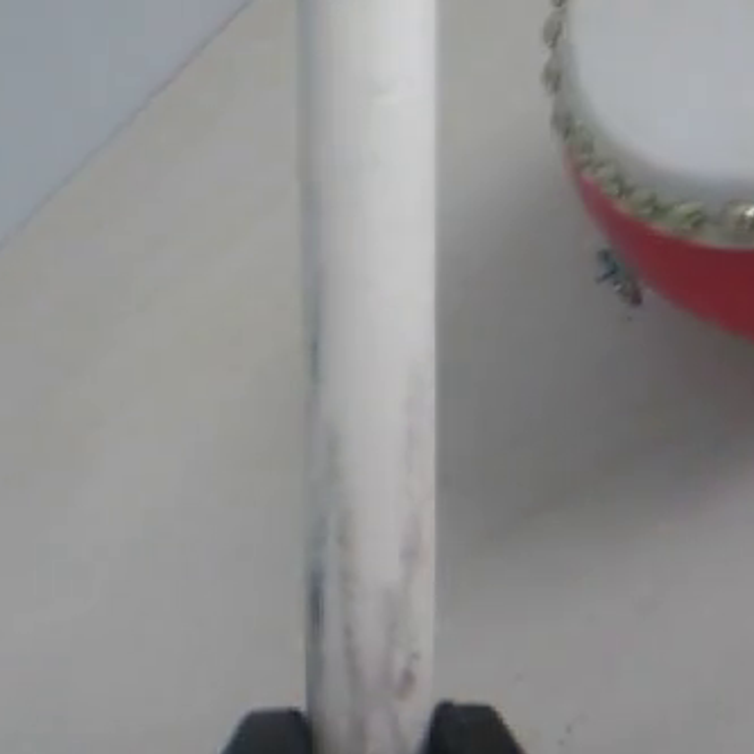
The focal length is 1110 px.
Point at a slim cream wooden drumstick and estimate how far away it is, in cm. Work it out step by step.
Location: (370, 50)
Edge pixels: (309, 543), (433, 543)
Size in pixels = 433 - 309 = 124 px
Real size ≈ 1.2 cm
Distance = focal length × real size / size in pixels = 1110 × 1.2 / 124 = 10.7 cm
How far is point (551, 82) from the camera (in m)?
0.293
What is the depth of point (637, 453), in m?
0.363
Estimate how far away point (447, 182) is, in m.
0.433
